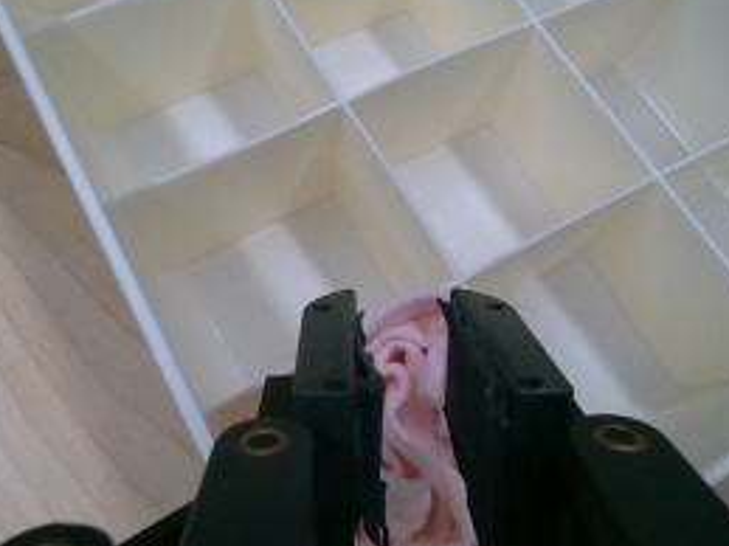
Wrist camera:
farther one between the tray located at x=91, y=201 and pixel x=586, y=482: tray located at x=91, y=201
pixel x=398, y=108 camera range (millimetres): 181
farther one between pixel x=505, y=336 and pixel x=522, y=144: pixel x=522, y=144
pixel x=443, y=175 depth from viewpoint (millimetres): 212
